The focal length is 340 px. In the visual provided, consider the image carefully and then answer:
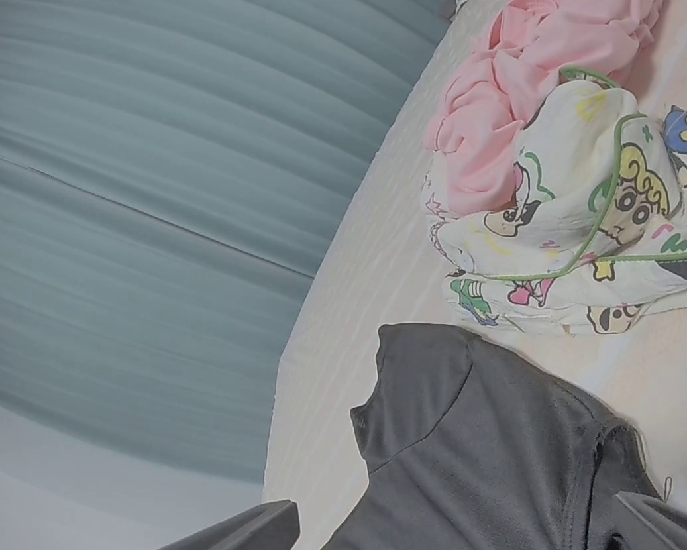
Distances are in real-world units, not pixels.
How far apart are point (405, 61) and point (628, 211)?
1581mm

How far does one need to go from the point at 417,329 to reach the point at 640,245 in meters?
0.235

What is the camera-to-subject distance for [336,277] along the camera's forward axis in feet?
3.038

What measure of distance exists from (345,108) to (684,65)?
1458 millimetres

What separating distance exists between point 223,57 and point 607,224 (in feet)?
5.395

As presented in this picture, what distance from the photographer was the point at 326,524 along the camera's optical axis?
1.269 feet

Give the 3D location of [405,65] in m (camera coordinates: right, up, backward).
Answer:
(0.220, 0.928, -1.410)

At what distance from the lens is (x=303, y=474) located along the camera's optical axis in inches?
22.34

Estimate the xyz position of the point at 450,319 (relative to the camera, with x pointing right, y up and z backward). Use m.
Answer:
(0.096, -0.040, -0.299)

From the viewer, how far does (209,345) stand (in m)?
1.850

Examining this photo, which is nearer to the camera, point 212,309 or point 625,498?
point 625,498

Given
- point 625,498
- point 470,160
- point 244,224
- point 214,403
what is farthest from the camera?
point 214,403

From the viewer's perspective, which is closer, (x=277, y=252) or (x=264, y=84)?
(x=264, y=84)

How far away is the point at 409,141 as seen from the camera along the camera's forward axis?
2.583 ft

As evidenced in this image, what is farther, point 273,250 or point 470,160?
point 273,250

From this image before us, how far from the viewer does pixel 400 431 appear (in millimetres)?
288

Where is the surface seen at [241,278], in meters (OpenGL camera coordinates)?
(-0.498, -0.011, -1.714)

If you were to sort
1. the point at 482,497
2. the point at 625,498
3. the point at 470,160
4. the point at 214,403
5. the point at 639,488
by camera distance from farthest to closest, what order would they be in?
the point at 214,403 > the point at 470,160 > the point at 482,497 > the point at 639,488 > the point at 625,498

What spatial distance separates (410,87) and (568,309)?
1553 millimetres

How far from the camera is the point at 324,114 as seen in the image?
1472mm

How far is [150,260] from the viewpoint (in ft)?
5.437

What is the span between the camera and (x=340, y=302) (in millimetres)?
763
